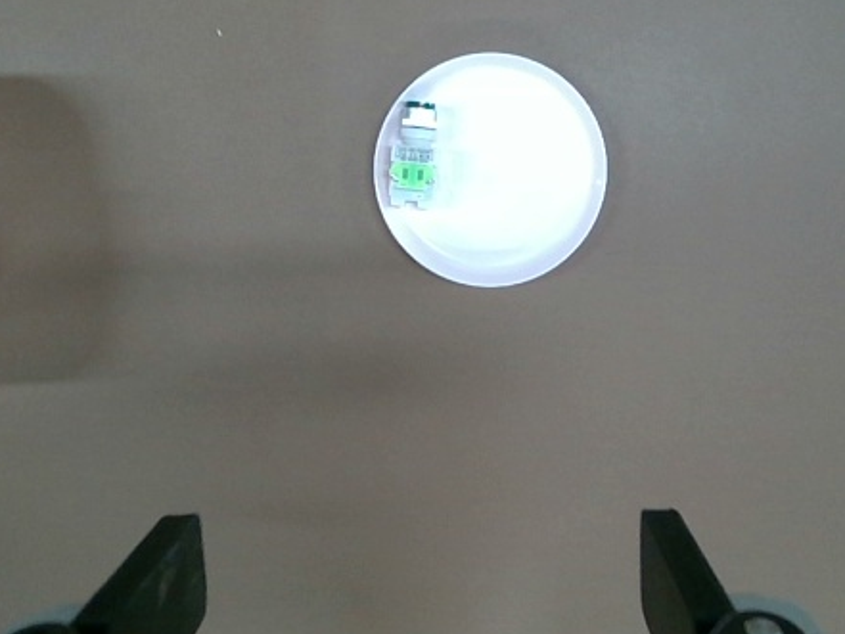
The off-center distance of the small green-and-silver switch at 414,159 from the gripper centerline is 0.029m to the left.
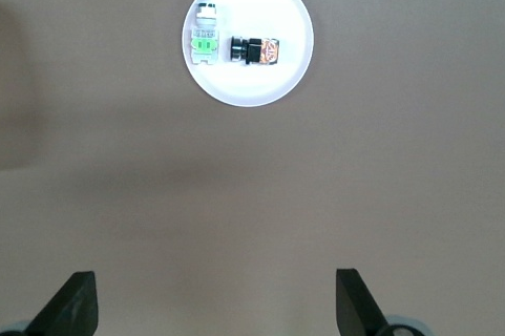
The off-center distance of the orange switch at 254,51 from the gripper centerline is 0.031m to the right.
